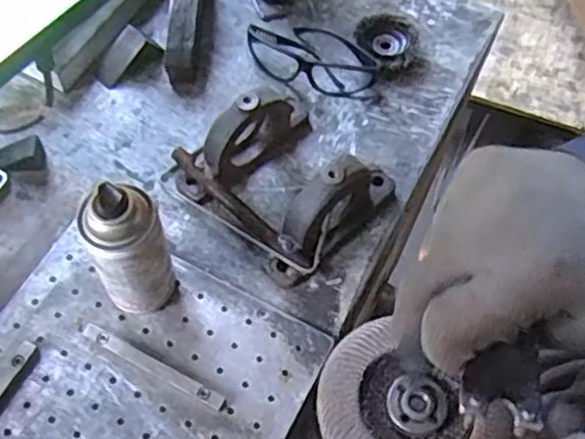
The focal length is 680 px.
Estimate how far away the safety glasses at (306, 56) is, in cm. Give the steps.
Edges: (246, 41), (380, 70)
Physical span ≈ 14.9 cm
Span in pixels = sqrt((380 - 246)^2 + (70 - 41)^2) = 137 px
Depth = focal length * physical span / span in pixels = 680 * 14.9 / 137 = 74.0 cm
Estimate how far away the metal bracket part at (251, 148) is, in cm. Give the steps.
Edges: (212, 122), (348, 238)
Physical span ≈ 16.8 cm
Span in pixels = sqrt((348 - 212)^2 + (238 - 122)^2) = 179 px
Depth = focal length * physical span / span in pixels = 680 * 16.8 / 179 = 63.8 cm
